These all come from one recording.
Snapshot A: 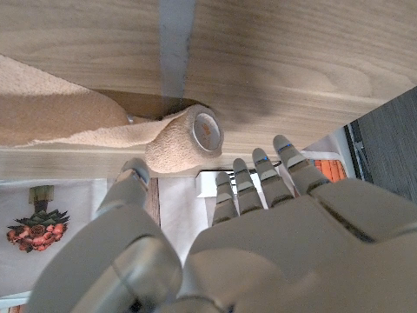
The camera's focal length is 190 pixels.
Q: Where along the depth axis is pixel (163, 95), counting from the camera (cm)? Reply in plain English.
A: I'd estimate 17.1 centimetres.
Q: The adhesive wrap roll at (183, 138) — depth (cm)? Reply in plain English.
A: 16.5 centimetres or so.
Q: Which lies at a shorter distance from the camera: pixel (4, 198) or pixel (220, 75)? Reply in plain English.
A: It's pixel (220, 75).
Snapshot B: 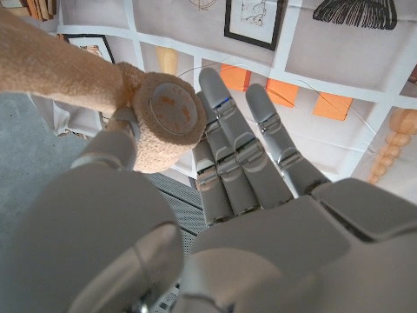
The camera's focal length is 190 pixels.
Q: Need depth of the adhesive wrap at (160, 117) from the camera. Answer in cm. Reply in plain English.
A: That's 11.6 centimetres.
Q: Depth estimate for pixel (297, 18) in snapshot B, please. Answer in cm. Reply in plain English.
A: Around 31.4 centimetres.
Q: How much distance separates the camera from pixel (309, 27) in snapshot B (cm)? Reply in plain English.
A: The camera is 31.1 centimetres from pixel (309, 27) in snapshot B.
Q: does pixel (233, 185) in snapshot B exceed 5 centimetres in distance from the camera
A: yes
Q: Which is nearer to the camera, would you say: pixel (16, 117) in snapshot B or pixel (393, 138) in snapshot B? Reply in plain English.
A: Pixel (393, 138) in snapshot B is closer to the camera.
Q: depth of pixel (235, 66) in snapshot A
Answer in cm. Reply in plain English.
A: Roughly 14.1 centimetres.
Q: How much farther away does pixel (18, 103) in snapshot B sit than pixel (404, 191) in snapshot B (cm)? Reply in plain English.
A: Pixel (18, 103) in snapshot B sits 51.2 centimetres further back.
